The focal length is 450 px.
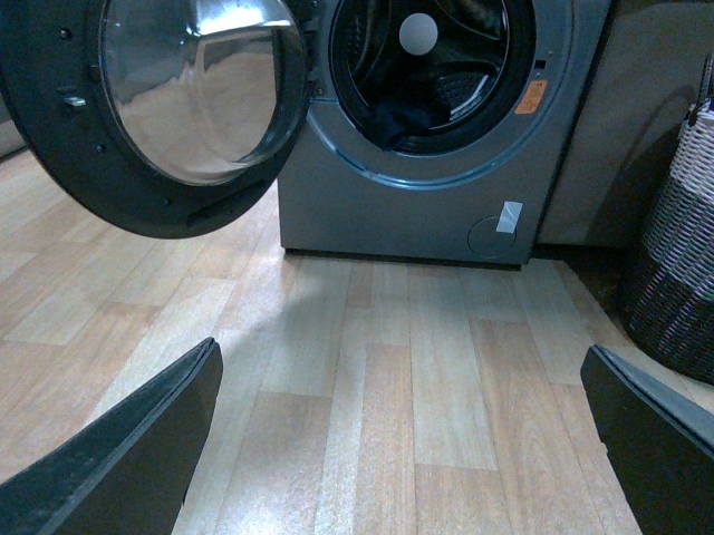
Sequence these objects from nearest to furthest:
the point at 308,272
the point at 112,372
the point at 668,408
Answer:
the point at 668,408, the point at 112,372, the point at 308,272

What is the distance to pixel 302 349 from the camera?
0.86 m

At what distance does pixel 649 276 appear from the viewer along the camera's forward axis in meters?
0.88

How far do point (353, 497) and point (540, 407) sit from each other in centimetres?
36.9

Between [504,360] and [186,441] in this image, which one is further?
[504,360]

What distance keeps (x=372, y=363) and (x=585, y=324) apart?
0.49 meters

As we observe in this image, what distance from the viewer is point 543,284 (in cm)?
108.3

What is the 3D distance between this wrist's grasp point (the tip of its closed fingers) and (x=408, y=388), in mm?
722

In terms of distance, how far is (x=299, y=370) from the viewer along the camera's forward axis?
0.82 meters

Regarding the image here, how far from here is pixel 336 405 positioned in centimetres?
75.5

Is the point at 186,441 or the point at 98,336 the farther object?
the point at 98,336

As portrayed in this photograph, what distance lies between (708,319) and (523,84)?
0.54 m

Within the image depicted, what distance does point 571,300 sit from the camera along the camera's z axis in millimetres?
1039

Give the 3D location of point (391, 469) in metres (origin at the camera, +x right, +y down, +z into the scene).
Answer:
(0.051, 0.290, 0.657)

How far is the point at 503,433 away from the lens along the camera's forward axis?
28.40 inches

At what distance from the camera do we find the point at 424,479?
25.42 inches

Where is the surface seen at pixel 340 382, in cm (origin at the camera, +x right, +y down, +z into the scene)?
(-2.8, 19.4, 79.6)

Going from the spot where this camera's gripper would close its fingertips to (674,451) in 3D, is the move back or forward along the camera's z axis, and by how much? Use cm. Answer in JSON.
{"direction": "back", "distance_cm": 2.6}

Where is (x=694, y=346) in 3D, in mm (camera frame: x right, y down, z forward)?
(634, 135, 826)

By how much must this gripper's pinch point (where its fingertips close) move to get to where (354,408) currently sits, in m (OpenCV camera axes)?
(-0.014, 0.208, 0.648)

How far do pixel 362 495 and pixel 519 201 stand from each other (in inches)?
27.26

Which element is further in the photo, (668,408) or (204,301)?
(204,301)

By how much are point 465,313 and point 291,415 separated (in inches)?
17.68

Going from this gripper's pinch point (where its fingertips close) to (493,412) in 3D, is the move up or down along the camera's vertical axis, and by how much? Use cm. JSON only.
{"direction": "down", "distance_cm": 21.9}

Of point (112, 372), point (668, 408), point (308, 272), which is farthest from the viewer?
point (308, 272)

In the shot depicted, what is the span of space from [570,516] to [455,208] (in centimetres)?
63.0

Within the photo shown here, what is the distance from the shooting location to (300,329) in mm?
908
